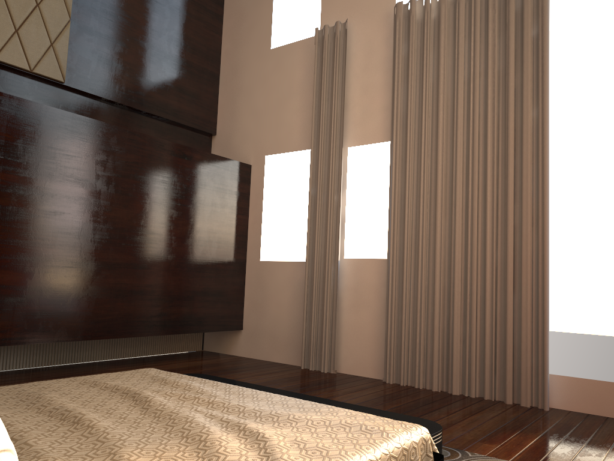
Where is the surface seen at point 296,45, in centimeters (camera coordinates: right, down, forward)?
(-11, -195, 561)

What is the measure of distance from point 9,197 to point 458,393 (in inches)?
143

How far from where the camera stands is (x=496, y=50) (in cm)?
420

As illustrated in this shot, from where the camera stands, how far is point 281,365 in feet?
16.9

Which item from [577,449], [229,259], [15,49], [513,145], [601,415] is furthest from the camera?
[229,259]

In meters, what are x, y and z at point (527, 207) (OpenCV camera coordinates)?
(1.63, -0.17, 3.93)

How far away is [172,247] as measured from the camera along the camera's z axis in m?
4.94

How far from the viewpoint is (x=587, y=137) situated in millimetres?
4406

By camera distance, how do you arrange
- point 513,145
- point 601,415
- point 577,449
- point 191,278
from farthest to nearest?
point 191,278 → point 513,145 → point 601,415 → point 577,449

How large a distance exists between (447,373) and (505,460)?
169cm

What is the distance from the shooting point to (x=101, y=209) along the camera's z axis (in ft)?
14.3

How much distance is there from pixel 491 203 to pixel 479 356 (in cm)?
118

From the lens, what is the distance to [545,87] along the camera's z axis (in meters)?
3.93

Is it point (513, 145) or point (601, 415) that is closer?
point (601, 415)

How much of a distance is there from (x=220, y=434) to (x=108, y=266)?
326 centimetres

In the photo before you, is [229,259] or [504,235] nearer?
[504,235]

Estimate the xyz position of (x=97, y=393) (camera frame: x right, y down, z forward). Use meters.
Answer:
(-0.77, 0.60, 1.96)

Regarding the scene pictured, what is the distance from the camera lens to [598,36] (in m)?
4.43

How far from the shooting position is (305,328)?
5.09 metres

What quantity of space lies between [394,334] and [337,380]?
0.62m

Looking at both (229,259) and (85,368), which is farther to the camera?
(229,259)

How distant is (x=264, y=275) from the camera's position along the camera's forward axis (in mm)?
5553

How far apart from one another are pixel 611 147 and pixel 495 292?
1541mm
